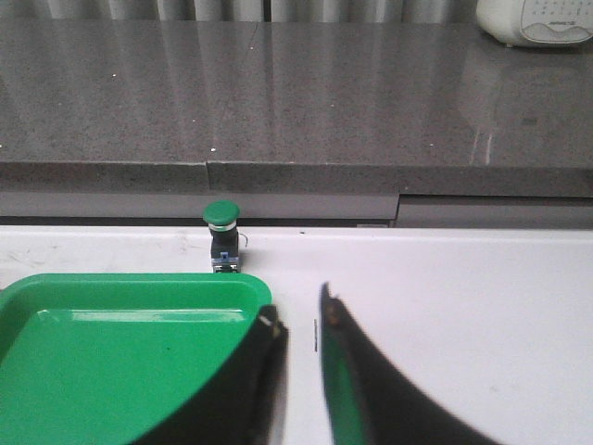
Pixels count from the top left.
Operator: Vertical offset of the green tray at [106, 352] w.r.t. gripper axis, gripper frame. Answer in a sentence.
Robot: In the end effector frame, the vertical misalignment between the approach axis and the green tray is 19.3 centimeters down.
Operator: Right or left: which way to slide the gripper toward the green tray? Answer in a sentence.
Robot: To center on the green tray, the arm must translate left.
Operator: Along the gripper's pointing direction, how far is the fingertip plane from the green tray? Answer in a sentence.
Robot: Along the tool axis, the green tray sits beyond the tool tip by 24.4 centimeters.
